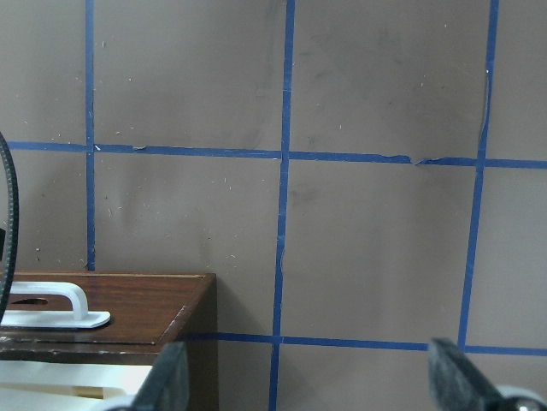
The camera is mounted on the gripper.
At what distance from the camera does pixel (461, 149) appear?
19.0 in.
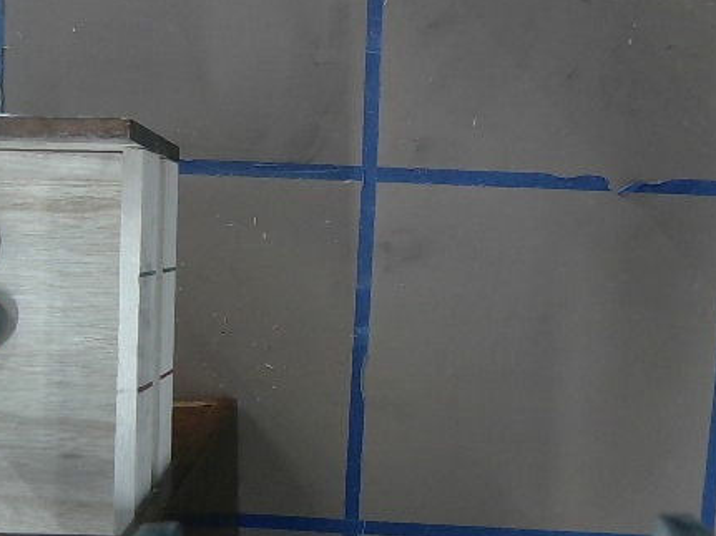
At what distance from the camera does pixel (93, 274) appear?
15.2 in.
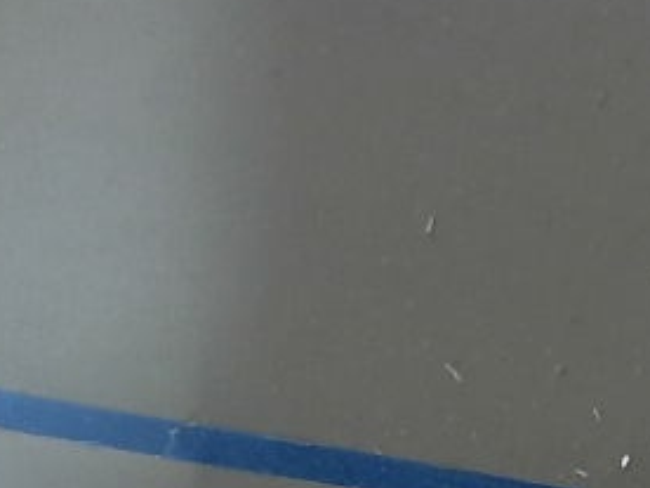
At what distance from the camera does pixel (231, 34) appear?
9.0 in.
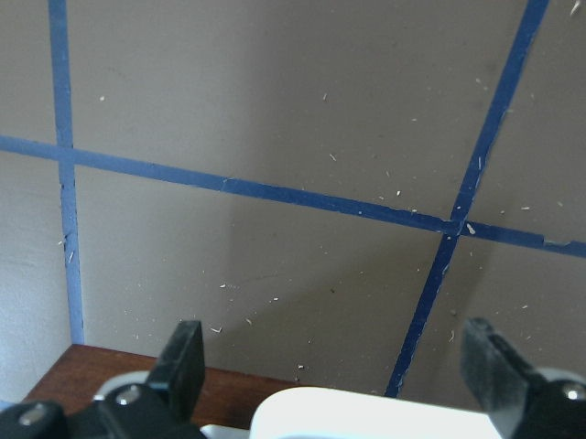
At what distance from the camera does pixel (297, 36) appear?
8.7 in.
